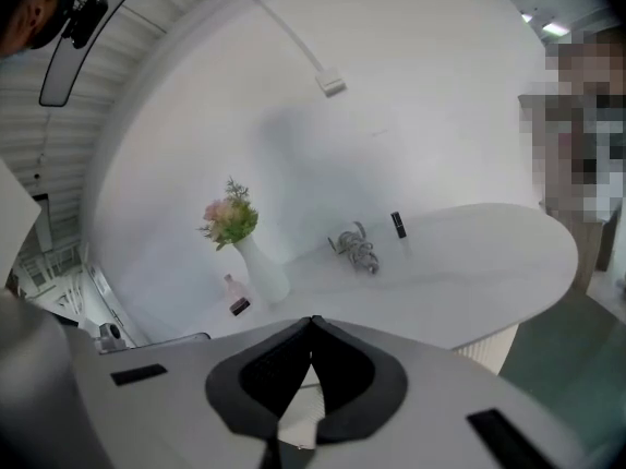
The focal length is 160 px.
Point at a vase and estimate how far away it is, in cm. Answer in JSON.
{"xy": [268, 280], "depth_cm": 41.7}
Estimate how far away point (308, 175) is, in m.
0.62
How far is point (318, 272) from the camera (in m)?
0.49
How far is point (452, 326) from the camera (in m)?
0.15
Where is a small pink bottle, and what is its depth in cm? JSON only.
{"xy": [238, 292], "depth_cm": 58.2}
